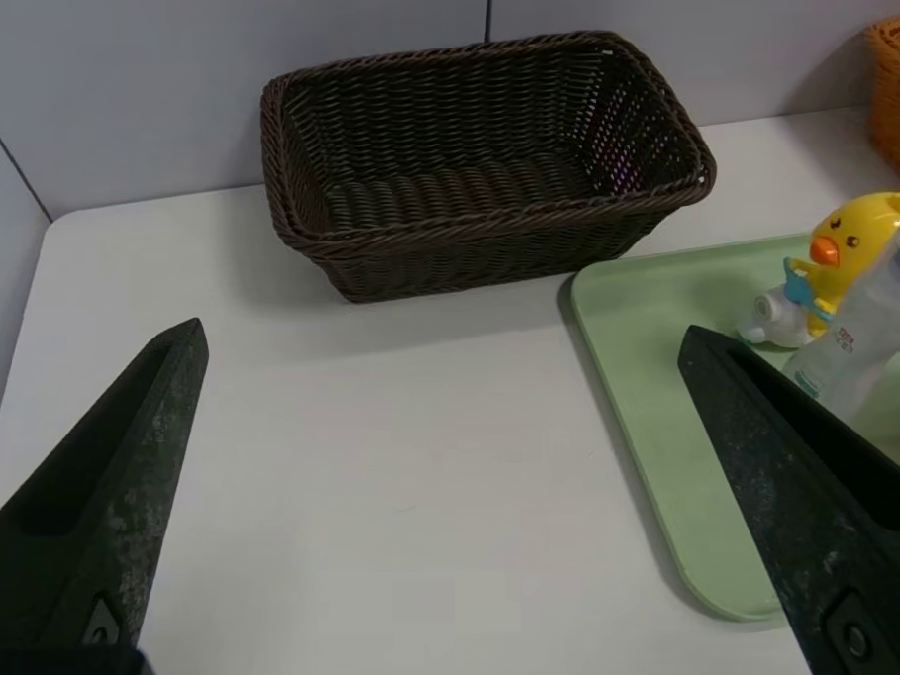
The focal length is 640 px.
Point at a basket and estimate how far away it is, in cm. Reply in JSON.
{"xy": [477, 164], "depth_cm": 56.9}
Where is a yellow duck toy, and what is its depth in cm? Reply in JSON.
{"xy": [851, 236], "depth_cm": 37.0}
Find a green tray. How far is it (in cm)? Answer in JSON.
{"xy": [645, 295], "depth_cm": 48.5}
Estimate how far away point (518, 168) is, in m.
0.565
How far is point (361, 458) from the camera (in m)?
0.422
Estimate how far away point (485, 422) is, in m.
0.432
